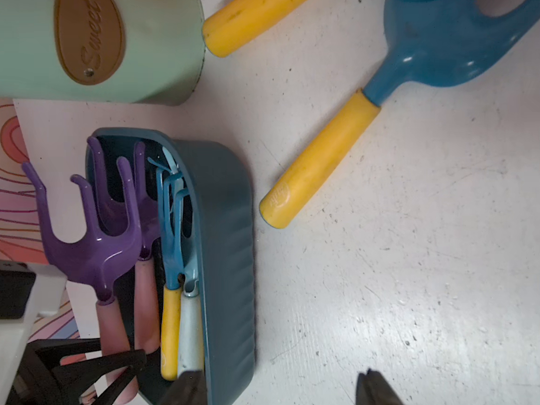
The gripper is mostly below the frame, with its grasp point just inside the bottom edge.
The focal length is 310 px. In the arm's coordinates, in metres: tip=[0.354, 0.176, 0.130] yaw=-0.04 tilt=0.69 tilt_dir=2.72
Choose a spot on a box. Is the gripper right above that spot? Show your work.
Box: pixel (230, 272)
Spot straight below the gripper: (410, 267)
Gap right in the picture: about -0.117 m
Gap up in the picture: about -0.022 m
Picture right, in the arm's axes = (cos(yaw), sin(yaw)) = (cos(-0.04), sin(-0.04)) = (0.999, -0.040)
Picture up, in the arm's axes = (-sin(yaw), cos(yaw)) = (0.040, 0.999)
Move = gap right * picture right + gap up * picture up = -0.117 * (0.999, -0.040) + (-0.022) * (0.040, 0.999) = (-0.118, -0.017) m
Goal = tip + move = (0.354, 0.176) + (-0.118, -0.017) = (0.236, 0.159) m
Length of the move = sqrt((-0.118)^2 + (-0.017)^2) = 0.119 m
Lined up (within 0.02 m)? 0.119 >= 0.02, so no
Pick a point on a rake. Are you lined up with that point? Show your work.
Rake: pixel (87, 248)
Spot straight below the gripper: (410, 267)
Gap right in the picture: about -0.256 m
Gap up in the picture: about -0.022 m (measured parallel to the ground, though from here the point appears above the landing spot)
Picture right, in the arm's axes = (cos(yaw), sin(yaw)) = (cos(-0.04), sin(-0.04)) = (0.999, -0.040)
Picture up, in the arm's axes = (-sin(yaw), cos(yaw)) = (0.040, 0.999)
Move = gap right * picture right + gap up * picture up = -0.256 * (0.999, -0.040) + (-0.022) * (0.040, 0.999) = (-0.257, -0.012) m
Goal = tip + move = (0.354, 0.176) + (-0.257, -0.012) = (0.097, 0.164) m
Length of the move = sqrt((-0.257)^2 + (-0.012)^2) = 0.257 m
Lined up (within 0.02 m)? 0.257 >= 0.02, so no
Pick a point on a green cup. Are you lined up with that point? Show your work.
Green cup: pixel (48, 30)
Spot straight below the gripper: (410, 267)
Gap right in the picture: about -0.173 m
Gap up in the picture: about 0.123 m
Picture right, in the arm's axes = (cos(yaw), sin(yaw)) = (cos(-0.04), sin(-0.04)) = (0.999, -0.040)
Picture up, in the arm's axes = (-sin(yaw), cos(yaw)) = (0.040, 0.999)
Move = gap right * picture right + gap up * picture up = -0.173 * (0.999, -0.040) + 0.123 * (0.040, 0.999) = (-0.168, 0.130) m
Goal = tip + move = (0.354, 0.176) + (-0.168, 0.130) = (0.186, 0.306) m
Length of the move = sqrt((-0.168)^2 + 0.130^2) = 0.212 m
Lined up (within 0.02 m)? 0.212 >= 0.02, so no
